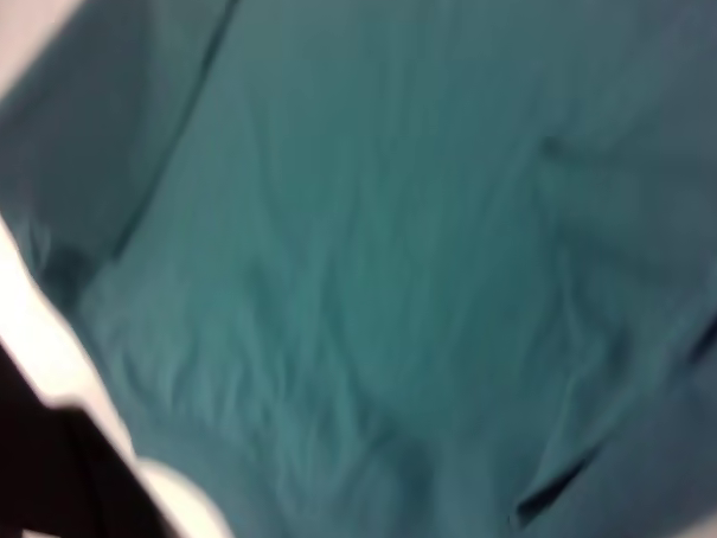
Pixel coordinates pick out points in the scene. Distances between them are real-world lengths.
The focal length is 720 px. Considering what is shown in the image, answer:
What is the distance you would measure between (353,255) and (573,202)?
105 millimetres

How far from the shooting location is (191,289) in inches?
15.79

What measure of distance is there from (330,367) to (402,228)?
0.072 meters

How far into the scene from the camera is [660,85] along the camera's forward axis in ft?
0.811

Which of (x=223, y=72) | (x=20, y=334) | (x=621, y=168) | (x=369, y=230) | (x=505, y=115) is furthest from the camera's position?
(x=20, y=334)

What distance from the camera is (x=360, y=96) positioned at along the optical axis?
0.339 m

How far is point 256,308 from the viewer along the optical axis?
1.195ft

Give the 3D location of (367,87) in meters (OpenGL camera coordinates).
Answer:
(0.004, 0.085, -0.337)

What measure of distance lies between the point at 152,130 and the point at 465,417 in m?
0.284

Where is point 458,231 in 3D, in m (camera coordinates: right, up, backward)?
(0.041, 0.015, -0.293)

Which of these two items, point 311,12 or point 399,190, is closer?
point 399,190

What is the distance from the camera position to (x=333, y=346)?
1.074 ft

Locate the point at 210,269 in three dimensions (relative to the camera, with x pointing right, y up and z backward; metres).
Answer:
(-0.081, 0.000, -0.393)

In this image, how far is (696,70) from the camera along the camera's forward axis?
24.0 centimetres

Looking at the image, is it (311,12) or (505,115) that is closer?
(505,115)

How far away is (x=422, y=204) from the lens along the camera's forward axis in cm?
30.7

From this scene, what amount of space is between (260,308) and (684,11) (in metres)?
0.226

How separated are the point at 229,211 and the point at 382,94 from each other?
0.370 ft

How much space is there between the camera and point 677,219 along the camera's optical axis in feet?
0.783

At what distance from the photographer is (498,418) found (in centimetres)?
27.9

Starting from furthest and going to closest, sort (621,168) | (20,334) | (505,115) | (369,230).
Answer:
(20,334) > (369,230) > (505,115) > (621,168)

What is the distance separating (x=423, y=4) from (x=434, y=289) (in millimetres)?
130
